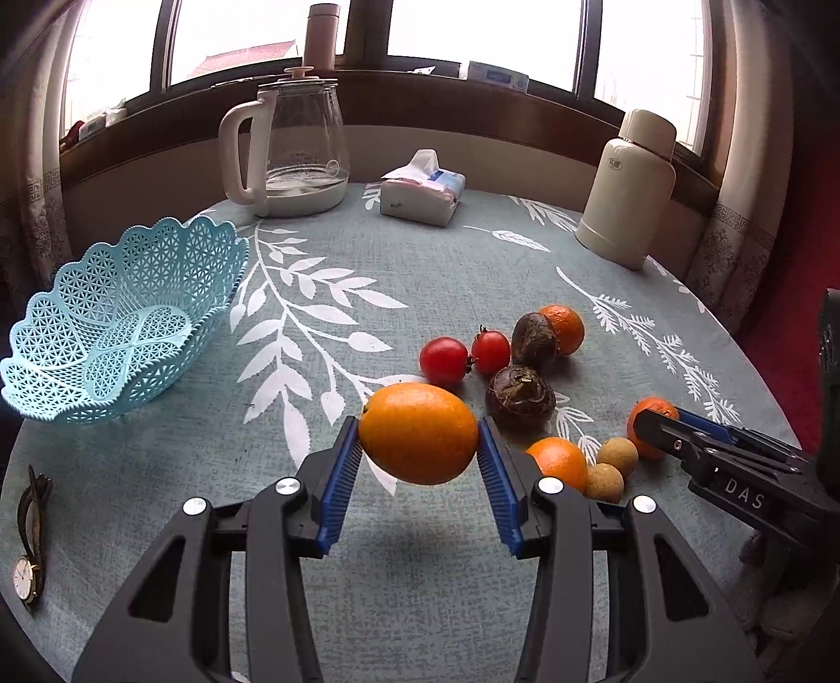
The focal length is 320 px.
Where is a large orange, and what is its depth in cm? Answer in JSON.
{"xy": [418, 430], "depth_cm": 10.3}
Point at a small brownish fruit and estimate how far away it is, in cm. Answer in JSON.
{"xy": [605, 485], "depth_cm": 12.9}
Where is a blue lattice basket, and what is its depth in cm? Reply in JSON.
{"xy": [141, 328], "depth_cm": 18.4}
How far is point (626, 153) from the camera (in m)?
0.321
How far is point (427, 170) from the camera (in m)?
0.410
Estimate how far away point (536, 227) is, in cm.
44.2
